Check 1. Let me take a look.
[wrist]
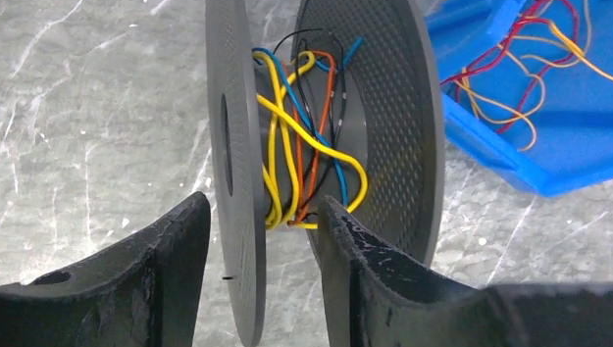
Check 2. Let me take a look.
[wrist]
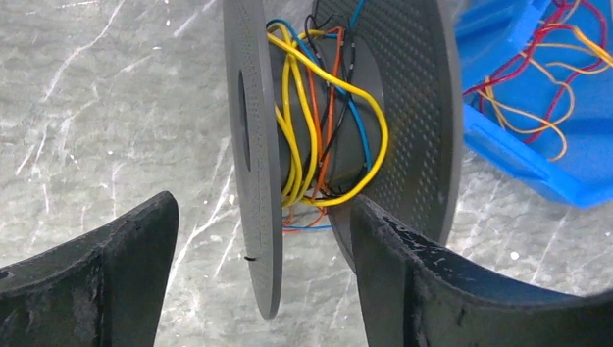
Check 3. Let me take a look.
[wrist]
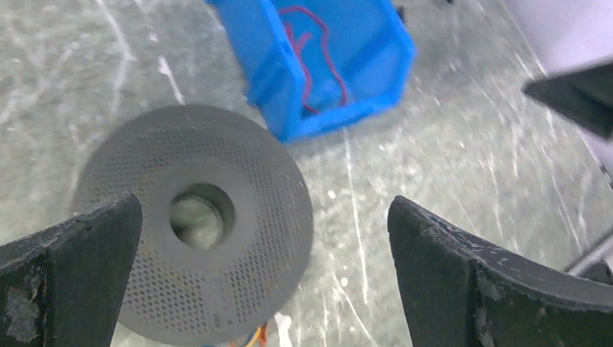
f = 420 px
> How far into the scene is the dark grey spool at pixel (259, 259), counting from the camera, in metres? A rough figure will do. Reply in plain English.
Maybe 0.35 m.
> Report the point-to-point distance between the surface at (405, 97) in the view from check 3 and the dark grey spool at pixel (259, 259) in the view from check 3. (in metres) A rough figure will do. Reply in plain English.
Just about 0.33 m.
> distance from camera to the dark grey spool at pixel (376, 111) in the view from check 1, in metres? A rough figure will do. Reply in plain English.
0.19 m.
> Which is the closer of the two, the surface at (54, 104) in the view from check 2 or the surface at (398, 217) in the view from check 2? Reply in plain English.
Going with the surface at (398, 217) in the view from check 2.
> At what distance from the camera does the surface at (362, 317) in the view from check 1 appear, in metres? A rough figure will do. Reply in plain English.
Looks like 0.08 m.
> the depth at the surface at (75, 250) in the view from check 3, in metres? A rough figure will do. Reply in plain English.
The surface at (75, 250) in the view from check 3 sits about 0.10 m away.
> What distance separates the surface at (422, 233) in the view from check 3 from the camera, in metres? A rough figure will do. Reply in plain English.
That's 0.12 m.
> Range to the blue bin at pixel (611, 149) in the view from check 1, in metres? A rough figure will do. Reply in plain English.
Estimated at 0.31 m.
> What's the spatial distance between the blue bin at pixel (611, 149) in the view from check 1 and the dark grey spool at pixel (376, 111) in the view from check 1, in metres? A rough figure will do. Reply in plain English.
My estimate is 0.22 m.
